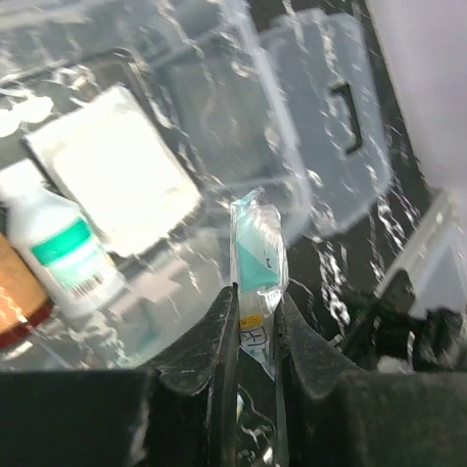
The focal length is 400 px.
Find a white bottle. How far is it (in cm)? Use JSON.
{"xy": [48, 230], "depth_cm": 23.5}
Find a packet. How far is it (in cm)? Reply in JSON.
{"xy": [260, 263], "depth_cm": 13.2}
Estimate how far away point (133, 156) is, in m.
0.303
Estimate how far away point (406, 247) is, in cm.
60.5
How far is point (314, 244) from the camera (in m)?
0.464
